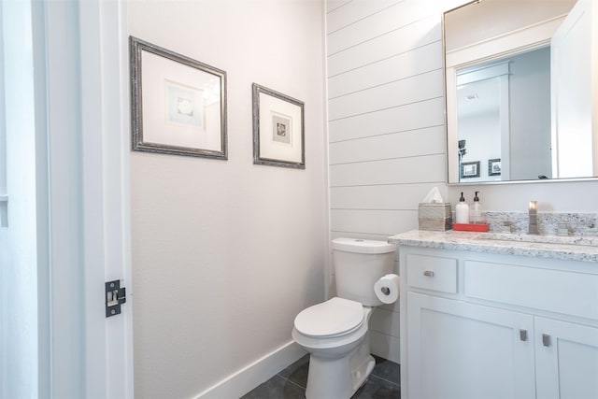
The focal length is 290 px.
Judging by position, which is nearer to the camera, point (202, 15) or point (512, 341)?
point (512, 341)

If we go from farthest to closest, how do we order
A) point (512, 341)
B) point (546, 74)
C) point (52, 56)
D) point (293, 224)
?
point (293, 224)
point (546, 74)
point (512, 341)
point (52, 56)

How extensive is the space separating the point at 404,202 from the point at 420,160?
11.1 inches

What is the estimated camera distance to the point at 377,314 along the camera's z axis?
202cm

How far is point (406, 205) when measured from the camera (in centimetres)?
187

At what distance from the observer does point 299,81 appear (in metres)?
2.06

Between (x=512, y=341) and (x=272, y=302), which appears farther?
(x=272, y=302)

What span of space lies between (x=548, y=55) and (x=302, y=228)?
164 centimetres

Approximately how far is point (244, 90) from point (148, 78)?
21.4 inches

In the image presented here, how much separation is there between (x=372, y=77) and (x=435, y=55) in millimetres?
407

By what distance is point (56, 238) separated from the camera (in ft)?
1.62

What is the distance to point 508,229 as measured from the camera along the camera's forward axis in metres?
1.52

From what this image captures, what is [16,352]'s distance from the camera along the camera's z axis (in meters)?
0.71

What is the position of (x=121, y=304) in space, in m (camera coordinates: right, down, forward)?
(-0.35, 0.21, 0.57)

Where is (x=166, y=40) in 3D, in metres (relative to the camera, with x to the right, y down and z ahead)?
(-0.60, -0.72, 1.34)

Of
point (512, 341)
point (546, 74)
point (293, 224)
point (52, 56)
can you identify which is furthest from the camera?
point (293, 224)

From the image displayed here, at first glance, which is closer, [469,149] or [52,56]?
[52,56]

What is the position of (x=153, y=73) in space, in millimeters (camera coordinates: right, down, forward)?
(-641, -556, 1291)

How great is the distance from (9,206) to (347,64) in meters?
2.04

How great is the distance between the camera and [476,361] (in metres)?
1.21

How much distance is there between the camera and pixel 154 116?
51.1 inches

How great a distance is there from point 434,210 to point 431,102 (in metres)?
0.67

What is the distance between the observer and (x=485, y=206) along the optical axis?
5.28 ft
